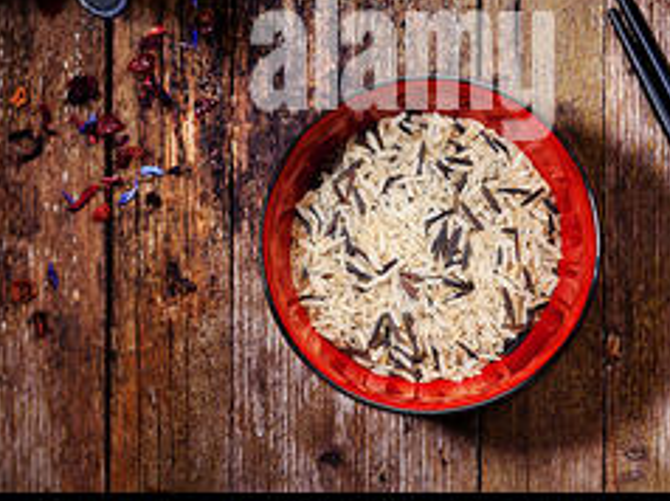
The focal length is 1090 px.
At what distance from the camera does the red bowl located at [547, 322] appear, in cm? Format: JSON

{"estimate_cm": 37}

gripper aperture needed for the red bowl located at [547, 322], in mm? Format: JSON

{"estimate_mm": 113}

